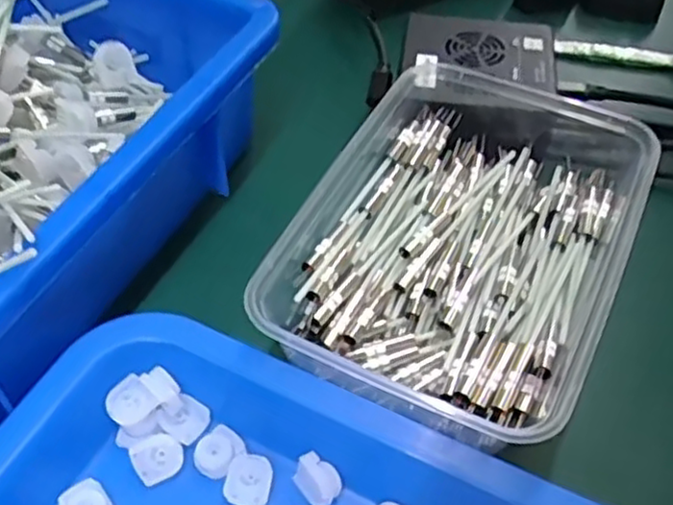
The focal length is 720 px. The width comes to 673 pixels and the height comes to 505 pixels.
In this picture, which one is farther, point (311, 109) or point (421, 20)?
point (311, 109)

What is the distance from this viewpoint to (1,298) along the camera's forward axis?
0.750ft

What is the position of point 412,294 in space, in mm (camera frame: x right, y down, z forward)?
(31, 18, 296)

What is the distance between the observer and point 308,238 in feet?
0.942

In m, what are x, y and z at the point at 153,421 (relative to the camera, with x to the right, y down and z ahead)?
(-0.071, 0.066, 0.270)

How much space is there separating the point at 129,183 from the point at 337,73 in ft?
0.696

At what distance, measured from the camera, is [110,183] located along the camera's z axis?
0.855 feet

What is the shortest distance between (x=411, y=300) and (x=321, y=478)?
0.268ft

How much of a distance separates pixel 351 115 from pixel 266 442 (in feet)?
0.731

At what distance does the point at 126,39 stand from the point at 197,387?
21.4cm

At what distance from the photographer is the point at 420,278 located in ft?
0.978

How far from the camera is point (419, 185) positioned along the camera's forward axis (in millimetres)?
327

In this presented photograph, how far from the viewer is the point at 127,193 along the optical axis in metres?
0.270

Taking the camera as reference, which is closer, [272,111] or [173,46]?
[173,46]

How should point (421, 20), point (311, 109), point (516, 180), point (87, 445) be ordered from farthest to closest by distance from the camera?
1. point (311, 109)
2. point (421, 20)
3. point (516, 180)
4. point (87, 445)

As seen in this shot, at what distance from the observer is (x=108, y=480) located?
0.262 metres

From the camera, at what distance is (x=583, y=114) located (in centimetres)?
32.9

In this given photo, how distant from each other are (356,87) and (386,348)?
20.4 centimetres

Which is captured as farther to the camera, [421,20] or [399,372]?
[421,20]

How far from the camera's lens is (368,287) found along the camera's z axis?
0.963ft

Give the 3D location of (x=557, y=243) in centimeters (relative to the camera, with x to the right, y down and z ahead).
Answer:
(8.8, -0.3, 29.5)

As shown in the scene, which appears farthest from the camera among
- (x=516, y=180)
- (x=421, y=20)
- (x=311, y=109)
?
(x=311, y=109)

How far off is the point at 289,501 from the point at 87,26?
28.4 cm
